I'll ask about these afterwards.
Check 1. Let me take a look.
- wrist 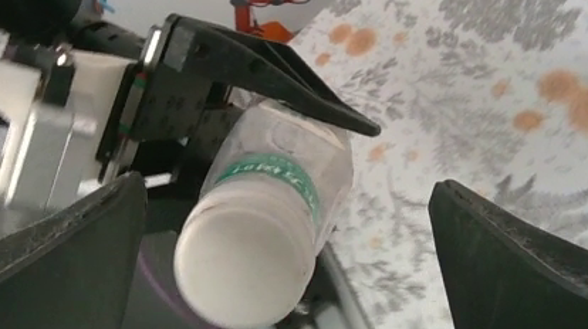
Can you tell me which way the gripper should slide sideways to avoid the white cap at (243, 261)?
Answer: right
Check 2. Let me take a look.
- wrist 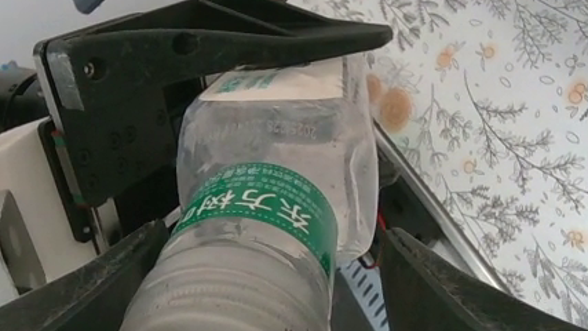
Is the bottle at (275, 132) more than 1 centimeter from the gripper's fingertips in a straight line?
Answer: yes
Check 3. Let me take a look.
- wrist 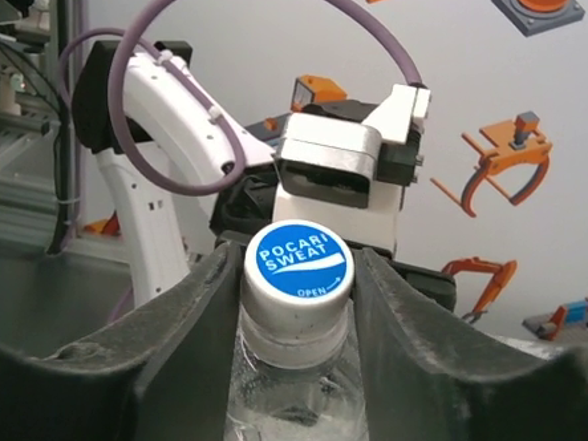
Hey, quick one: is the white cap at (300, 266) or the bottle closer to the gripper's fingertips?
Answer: white cap
